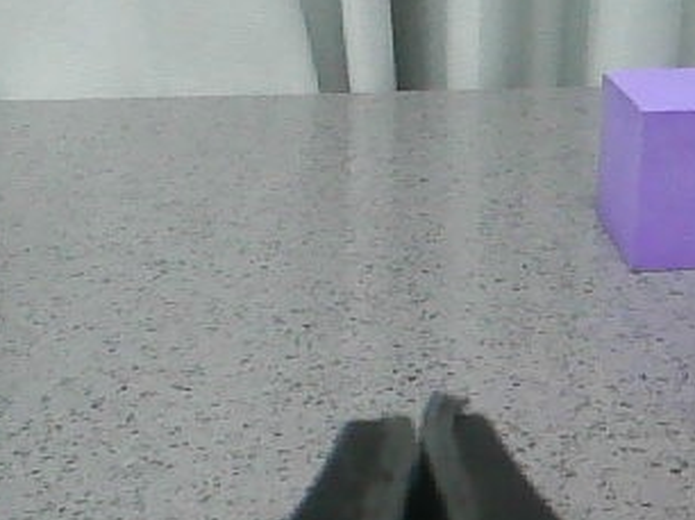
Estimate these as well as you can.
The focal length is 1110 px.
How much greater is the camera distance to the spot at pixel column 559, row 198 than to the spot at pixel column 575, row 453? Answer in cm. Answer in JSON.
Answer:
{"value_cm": 17.8}
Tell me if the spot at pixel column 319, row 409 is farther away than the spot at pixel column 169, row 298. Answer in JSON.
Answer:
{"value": false}
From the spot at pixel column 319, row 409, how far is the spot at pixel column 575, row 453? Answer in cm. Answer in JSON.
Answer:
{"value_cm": 7.3}
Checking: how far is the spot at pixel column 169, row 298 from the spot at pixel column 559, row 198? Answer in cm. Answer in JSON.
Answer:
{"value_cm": 17.4}
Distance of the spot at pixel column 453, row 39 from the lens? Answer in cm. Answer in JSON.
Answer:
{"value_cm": 65.2}
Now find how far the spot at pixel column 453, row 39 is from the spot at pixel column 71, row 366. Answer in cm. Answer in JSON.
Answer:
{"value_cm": 37.5}
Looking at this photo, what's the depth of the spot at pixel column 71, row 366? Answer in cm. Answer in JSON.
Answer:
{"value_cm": 34.6}
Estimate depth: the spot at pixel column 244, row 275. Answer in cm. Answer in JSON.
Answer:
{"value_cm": 40.5}
